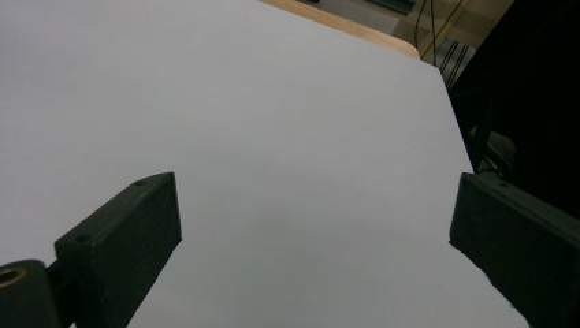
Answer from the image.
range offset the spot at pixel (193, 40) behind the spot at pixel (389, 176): 0.05 m
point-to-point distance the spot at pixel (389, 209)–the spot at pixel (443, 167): 0.08 m
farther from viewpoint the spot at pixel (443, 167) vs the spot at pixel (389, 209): the spot at pixel (443, 167)
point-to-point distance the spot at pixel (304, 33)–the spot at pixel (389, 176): 0.20 m
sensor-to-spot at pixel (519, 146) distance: 1.13 m
